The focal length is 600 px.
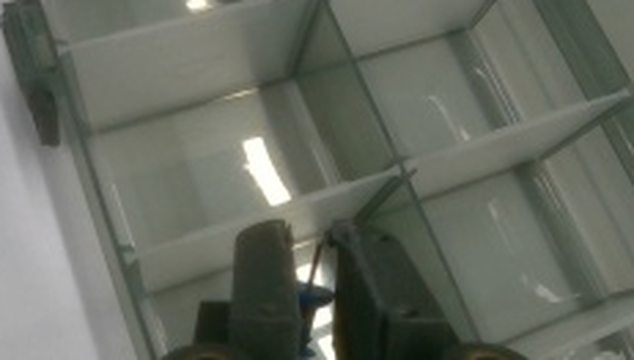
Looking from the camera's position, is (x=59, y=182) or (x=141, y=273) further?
(x=59, y=182)

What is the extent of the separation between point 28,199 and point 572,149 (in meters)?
0.16

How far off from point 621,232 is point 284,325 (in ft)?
0.50

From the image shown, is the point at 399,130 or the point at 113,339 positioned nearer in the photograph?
the point at 113,339

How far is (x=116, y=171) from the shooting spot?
16.0 cm

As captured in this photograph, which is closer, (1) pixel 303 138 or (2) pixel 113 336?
(2) pixel 113 336

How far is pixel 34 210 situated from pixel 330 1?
0.310 feet

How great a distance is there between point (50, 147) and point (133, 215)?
3.1 cm

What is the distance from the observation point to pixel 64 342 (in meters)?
0.14

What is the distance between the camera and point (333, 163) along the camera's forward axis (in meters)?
0.17

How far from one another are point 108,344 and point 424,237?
83mm

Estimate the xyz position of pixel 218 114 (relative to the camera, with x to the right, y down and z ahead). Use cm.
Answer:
(-2.9, -1.9, 17.3)

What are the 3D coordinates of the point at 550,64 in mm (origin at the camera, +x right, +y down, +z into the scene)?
(74, -36, 203)

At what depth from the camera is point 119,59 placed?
0.14 metres

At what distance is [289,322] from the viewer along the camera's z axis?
2.76 inches

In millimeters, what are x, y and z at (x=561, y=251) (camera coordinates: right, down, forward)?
(71, 21, 182)

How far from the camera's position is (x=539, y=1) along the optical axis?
17.8 cm

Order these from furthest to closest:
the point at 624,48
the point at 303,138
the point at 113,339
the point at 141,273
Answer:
the point at 624,48, the point at 303,138, the point at 113,339, the point at 141,273

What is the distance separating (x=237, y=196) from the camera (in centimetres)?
16.6

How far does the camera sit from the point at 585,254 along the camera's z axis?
0.18 metres

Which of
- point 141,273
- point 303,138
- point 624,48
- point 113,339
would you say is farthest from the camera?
point 624,48

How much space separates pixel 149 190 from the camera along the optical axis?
161 mm

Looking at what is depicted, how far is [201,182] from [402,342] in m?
0.11
